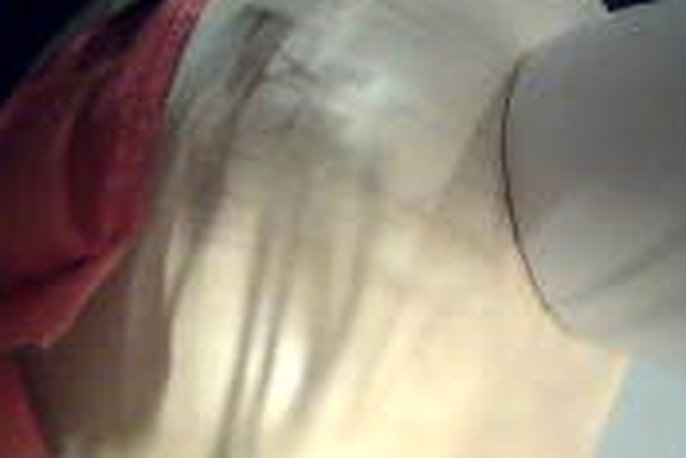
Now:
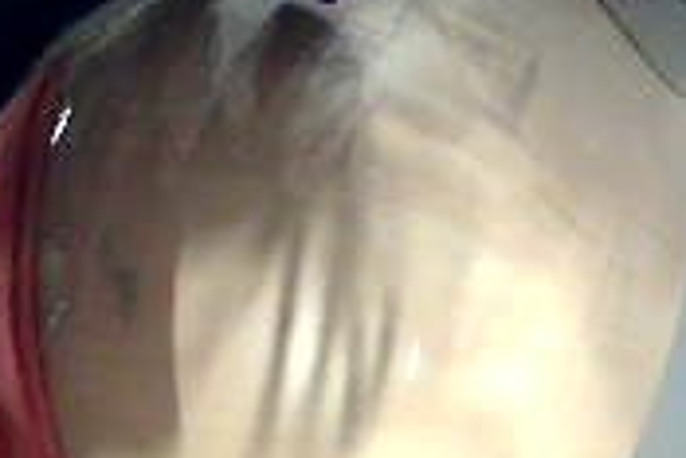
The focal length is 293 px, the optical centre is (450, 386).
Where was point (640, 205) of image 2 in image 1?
out of view
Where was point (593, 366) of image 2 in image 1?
out of view
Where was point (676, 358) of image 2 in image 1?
[604, 449]
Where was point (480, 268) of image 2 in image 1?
out of view
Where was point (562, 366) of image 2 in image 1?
out of view
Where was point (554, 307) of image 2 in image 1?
out of view
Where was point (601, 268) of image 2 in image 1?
out of view
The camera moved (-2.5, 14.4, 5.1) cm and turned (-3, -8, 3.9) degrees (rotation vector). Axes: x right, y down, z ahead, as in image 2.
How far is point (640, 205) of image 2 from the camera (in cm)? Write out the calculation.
Match in image 1: out of view, so can't triangulate
Depth ≈ 11.3 cm
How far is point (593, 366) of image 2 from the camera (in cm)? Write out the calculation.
Match in image 1: out of view, so can't triangulate
Depth ≈ 13.0 cm
